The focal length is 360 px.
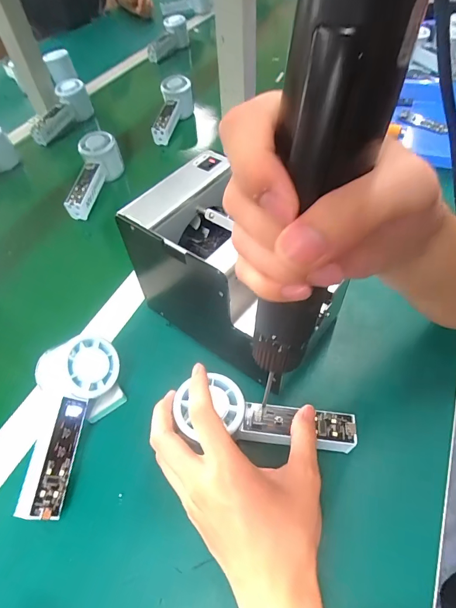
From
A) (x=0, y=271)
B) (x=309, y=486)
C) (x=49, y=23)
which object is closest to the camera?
(x=309, y=486)

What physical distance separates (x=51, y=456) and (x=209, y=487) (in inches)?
5.85

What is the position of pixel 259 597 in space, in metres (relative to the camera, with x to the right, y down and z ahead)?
(0.019, 0.179, 0.220)

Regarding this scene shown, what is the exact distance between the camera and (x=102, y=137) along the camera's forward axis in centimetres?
57.4

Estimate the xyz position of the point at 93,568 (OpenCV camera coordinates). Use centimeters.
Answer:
(-10.5, 20.6, 28.1)

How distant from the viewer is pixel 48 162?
707mm

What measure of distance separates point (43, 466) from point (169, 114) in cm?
61.9

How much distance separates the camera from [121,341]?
1.320 ft

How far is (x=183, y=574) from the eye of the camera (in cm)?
27.5

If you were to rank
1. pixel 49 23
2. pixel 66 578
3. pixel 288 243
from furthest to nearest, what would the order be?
pixel 49 23
pixel 66 578
pixel 288 243

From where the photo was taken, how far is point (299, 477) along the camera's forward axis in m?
0.253

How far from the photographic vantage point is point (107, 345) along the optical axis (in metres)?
0.346

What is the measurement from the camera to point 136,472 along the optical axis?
0.325 m

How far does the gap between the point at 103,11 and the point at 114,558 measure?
5.246 feet

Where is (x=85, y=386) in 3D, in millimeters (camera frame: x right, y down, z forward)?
(-127, 73, 320)

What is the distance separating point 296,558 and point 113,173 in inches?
22.72

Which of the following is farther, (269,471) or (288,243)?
(269,471)

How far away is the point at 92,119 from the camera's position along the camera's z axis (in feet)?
2.506

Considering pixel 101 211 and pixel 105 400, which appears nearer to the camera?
pixel 105 400

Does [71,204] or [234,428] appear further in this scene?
[71,204]

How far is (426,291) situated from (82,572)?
1.098ft

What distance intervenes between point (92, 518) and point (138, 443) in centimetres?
6.9

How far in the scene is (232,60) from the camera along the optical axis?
18.93 inches
